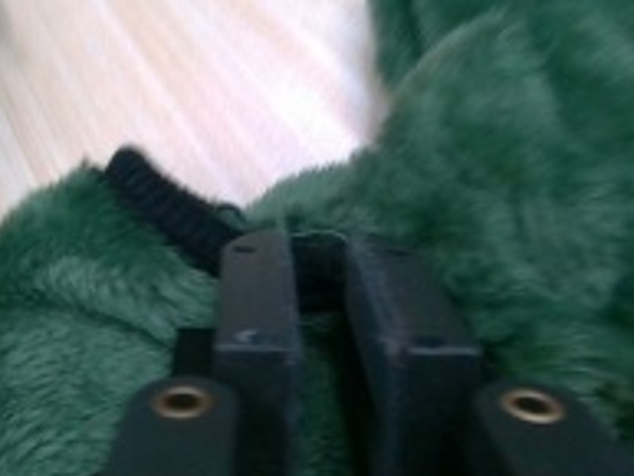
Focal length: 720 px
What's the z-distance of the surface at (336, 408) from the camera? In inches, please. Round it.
4 in.

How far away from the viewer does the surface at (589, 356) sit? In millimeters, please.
95 mm.

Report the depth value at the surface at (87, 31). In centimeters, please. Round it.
19 cm.

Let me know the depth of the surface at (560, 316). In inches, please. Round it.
4 in.

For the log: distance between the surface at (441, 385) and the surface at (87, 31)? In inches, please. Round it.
6 in.

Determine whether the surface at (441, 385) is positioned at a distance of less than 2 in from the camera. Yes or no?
No.

